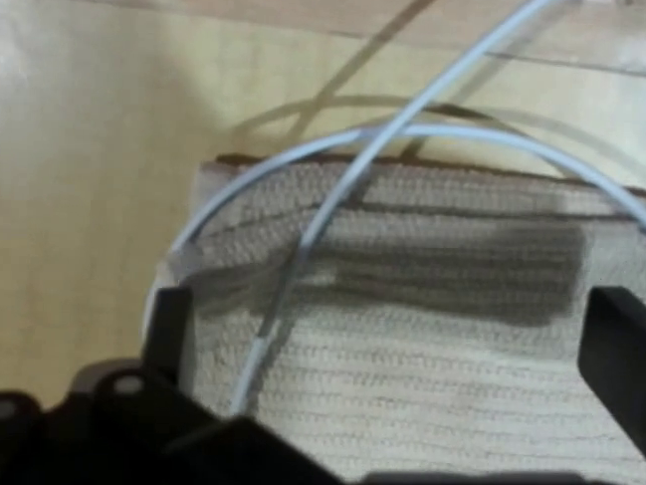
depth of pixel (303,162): 183 mm
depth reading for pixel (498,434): 204 mm
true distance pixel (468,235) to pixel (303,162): 45 mm
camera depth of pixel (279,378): 198 mm
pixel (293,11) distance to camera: 178 mm
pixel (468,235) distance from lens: 186 mm
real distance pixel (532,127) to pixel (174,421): 123 mm
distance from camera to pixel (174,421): 104 mm
